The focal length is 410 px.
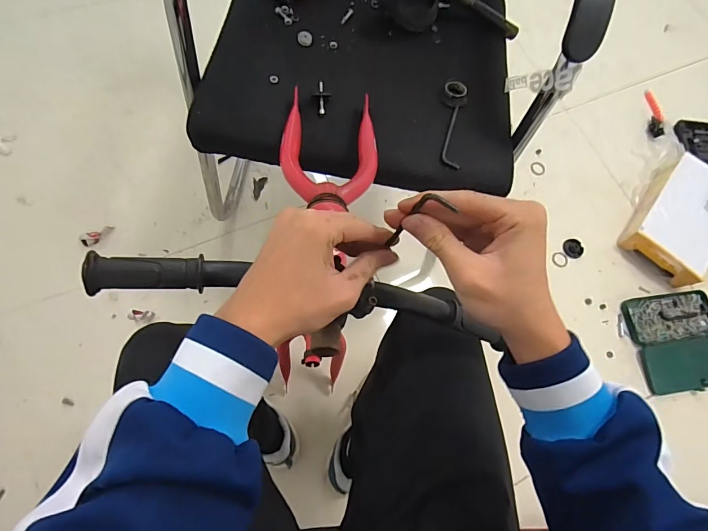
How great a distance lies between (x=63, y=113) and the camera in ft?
3.266

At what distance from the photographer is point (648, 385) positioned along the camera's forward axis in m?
0.995

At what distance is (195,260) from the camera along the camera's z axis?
1.088ft

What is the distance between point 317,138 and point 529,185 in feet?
2.560

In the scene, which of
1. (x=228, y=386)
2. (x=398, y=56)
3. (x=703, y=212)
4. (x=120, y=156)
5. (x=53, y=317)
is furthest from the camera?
(x=703, y=212)

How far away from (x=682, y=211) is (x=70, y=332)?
4.982 ft

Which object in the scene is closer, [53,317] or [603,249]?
[53,317]

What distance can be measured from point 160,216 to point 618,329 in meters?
1.176

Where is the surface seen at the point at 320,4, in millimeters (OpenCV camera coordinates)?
(-54, -421, 654)

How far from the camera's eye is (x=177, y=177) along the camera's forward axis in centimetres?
97.4

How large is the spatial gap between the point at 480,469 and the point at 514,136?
0.470 metres

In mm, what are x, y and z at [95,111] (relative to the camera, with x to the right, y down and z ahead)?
(-631, -376, 989)

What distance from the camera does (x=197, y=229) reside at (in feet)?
3.212

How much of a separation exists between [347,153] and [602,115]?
106.5 cm

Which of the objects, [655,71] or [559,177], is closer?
[559,177]

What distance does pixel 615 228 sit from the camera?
3.692ft

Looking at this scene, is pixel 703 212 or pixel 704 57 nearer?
pixel 703 212

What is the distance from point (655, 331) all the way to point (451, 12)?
0.928 metres

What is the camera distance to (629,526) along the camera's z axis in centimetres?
25.3

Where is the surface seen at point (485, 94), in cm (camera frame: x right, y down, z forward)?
(20.1, -26.3, 62.3)

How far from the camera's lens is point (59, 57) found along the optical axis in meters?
1.054

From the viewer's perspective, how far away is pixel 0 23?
107.1cm

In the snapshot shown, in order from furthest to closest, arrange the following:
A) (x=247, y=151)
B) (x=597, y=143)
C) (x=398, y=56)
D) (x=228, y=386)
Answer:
(x=597, y=143) → (x=398, y=56) → (x=247, y=151) → (x=228, y=386)
